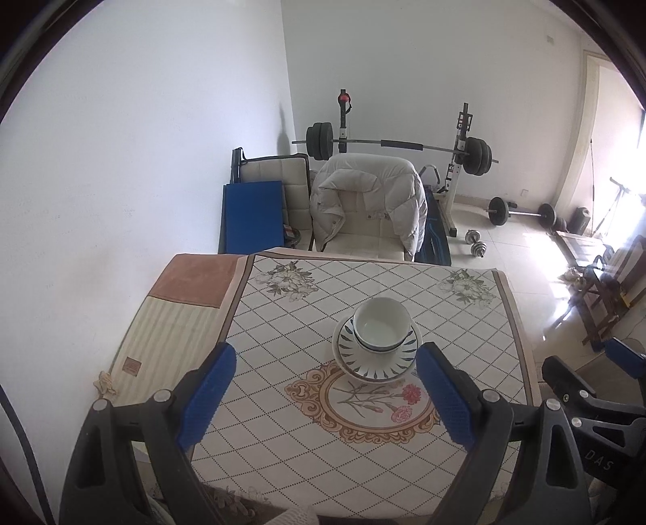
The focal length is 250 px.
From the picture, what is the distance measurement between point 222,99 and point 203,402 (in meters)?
1.331

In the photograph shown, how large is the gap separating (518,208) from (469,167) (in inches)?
45.02

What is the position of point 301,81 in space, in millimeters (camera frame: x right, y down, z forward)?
(-206, -1702, 1692)

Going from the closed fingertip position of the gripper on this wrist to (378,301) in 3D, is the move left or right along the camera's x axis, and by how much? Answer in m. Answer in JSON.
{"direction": "right", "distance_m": 0.113}

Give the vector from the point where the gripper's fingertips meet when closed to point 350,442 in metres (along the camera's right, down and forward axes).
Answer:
(0.052, 0.304, 0.285)

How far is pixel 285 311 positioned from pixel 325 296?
0.116 meters

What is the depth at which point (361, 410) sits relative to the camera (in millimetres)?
462

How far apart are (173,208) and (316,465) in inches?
37.04

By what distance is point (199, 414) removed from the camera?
76 millimetres

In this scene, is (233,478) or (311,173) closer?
(233,478)

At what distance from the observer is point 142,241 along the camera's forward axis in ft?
2.170

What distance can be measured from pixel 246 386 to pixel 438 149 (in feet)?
6.660

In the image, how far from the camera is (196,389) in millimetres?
79

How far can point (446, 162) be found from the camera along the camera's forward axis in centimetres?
194.3

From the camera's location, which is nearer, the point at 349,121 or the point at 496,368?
the point at 496,368

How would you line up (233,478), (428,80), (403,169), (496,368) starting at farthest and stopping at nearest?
(428,80) > (403,169) > (496,368) > (233,478)

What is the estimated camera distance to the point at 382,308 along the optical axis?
504 mm

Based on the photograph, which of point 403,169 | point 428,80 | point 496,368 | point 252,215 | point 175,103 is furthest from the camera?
point 428,80

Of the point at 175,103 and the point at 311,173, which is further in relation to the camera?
the point at 311,173

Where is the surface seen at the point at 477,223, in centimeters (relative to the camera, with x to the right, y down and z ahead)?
(148.5, -50.1, 204.2)

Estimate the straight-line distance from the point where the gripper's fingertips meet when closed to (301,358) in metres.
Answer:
0.458

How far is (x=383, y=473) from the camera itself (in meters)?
0.361

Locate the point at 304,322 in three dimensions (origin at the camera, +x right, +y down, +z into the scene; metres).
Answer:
(-0.051, 0.121, 0.623)

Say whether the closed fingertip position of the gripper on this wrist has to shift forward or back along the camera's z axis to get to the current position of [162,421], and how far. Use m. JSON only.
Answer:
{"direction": "back", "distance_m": 0.070}

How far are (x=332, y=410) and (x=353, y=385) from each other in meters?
0.073

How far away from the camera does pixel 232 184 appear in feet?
3.723

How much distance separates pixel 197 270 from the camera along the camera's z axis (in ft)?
2.546
